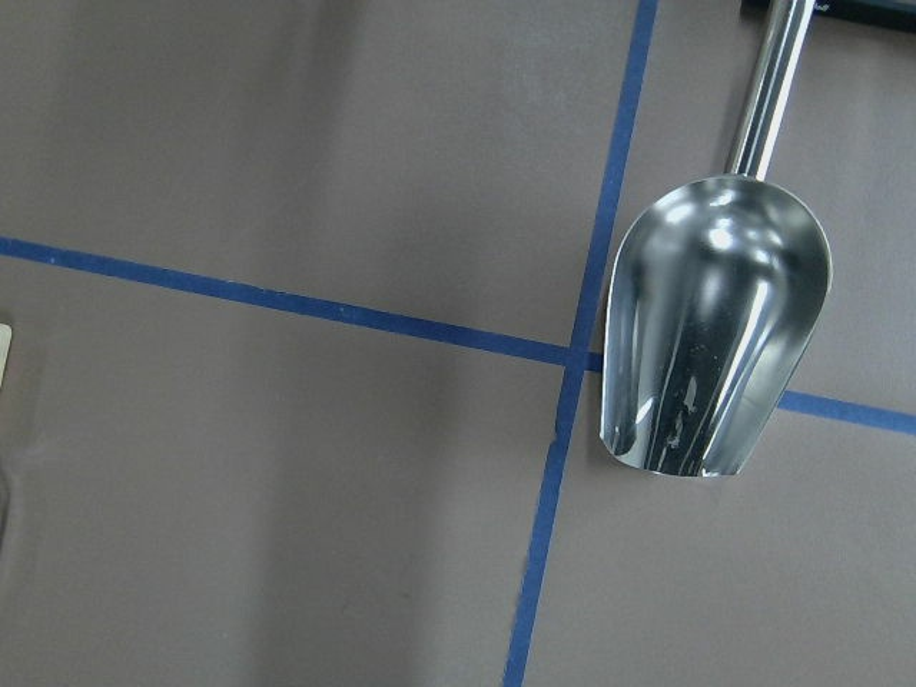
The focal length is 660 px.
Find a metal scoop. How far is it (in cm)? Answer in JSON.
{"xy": [720, 285], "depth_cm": 30.7}
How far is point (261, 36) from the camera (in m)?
0.36
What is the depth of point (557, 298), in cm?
34.8
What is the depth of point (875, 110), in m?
0.34
